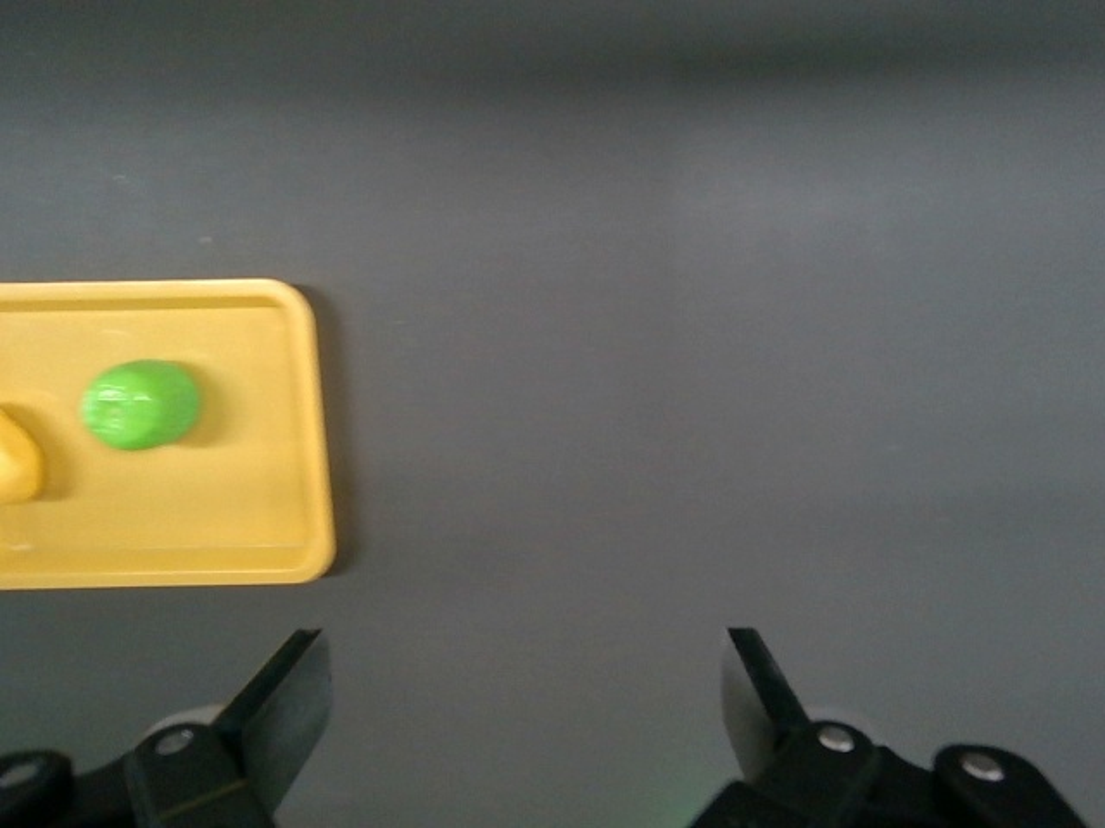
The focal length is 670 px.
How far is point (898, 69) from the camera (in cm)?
53.9
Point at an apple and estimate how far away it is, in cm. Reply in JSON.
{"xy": [142, 404], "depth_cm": 51.4}
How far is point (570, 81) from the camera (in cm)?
53.6
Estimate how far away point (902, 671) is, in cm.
64.9
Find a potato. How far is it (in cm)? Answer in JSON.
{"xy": [14, 457], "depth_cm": 55.1}
